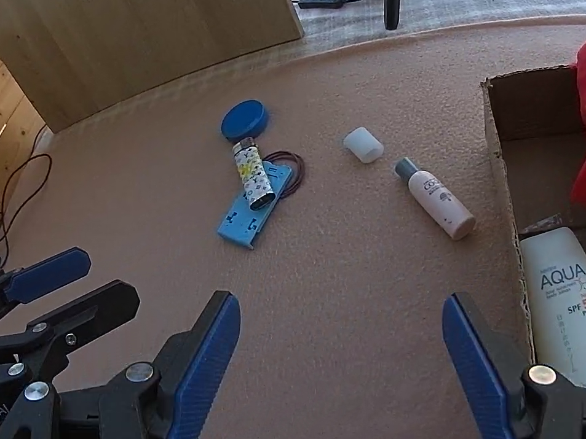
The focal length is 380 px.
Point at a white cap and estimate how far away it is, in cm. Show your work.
Location: (363, 143)
Opposite edges: (349, 132), (376, 159)
Span in the image = √((376 − 349)² + (159 − 132)²) = 38 px
Actual span ≈ 3.2 cm
Depth = focal length × actual span ÷ span in the image = 380 × 3.2 ÷ 38 = 32.0 cm
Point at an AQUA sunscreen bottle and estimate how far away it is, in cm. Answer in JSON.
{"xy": [572, 308], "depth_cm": 16.7}
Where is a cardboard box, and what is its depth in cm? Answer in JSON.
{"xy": [501, 167], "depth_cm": 19.0}
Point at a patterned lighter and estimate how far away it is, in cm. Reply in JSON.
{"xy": [252, 174], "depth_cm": 30.9}
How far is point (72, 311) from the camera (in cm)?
12.0
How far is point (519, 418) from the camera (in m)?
0.063
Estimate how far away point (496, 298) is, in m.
0.215
